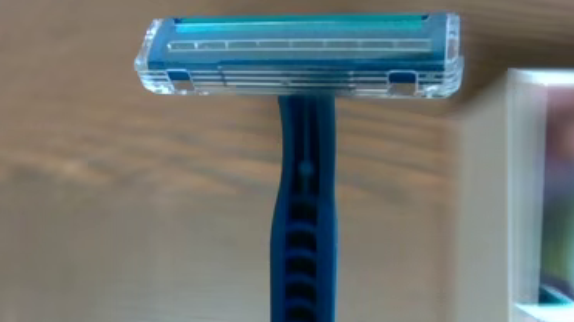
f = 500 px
Q: Is pixel (76, 97) nearer the camera than the disposable razor near (300, 154), or is it the reverse? Answer in JSON.
A: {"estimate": "disposable razor near (300, 154)"}
Q: Say the depth of pixel (502, 125). [mm] Answer in JSON.
A: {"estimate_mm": 239}
Q: What is the Euclidean distance between the disposable razor near (300, 154) and pixel (550, 315), in mm? Answer in JSON.
A: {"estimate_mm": 286}
Q: Pick the farther one: pixel (60, 19) or pixel (511, 103). Answer in JSON.
A: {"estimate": "pixel (60, 19)"}
Q: Depth of pixel (536, 207) from the viewer, in mm? Answer in JSON.
A: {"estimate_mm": 226}
Q: what is distance of pixel (250, 304) to the camera
[mm] Answer in JSON.
A: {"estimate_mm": 294}
Q: If you stretched a string from pixel (536, 207) straight to pixel (250, 304), how long would it be, in mm? Answer in JSON.
A: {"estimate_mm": 165}
